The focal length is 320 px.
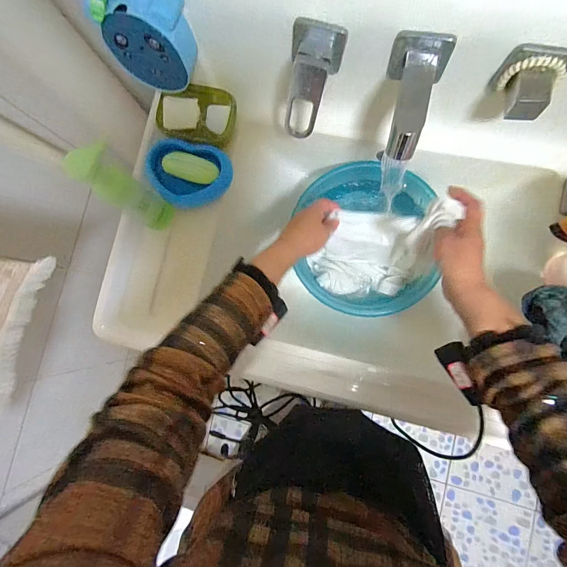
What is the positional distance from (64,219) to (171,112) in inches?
15.00

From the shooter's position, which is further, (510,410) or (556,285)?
(556,285)

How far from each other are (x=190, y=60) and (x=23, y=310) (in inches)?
16.54

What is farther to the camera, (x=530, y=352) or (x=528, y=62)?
(x=528, y=62)

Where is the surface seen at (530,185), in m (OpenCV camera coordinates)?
(0.376, -0.149, 0.488)

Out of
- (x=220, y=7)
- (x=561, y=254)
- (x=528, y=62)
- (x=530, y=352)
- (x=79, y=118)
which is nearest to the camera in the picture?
(x=530, y=352)

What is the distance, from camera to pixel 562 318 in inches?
15.65

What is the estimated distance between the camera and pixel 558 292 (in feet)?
1.37

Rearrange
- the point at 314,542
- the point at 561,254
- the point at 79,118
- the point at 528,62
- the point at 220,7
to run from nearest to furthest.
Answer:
the point at 314,542 → the point at 528,62 → the point at 220,7 → the point at 561,254 → the point at 79,118

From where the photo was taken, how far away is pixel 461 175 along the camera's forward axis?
54.4 cm

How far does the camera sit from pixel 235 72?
18.14 inches

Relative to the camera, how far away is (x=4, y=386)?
460 mm

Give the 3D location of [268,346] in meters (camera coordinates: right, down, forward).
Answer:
(-0.024, 0.102, 0.520)

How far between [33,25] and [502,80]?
62.1 cm

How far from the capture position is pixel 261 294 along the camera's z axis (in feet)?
1.13

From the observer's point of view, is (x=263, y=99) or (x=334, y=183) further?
(x=334, y=183)

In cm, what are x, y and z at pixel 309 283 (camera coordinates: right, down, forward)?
(4.4, 0.0, 54.3)

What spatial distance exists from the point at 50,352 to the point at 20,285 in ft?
1.22

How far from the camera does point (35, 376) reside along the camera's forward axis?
712 millimetres

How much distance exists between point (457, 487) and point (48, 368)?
132.9cm

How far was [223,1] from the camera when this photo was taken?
393mm

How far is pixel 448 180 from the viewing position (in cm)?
55.4

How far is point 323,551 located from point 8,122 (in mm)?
745
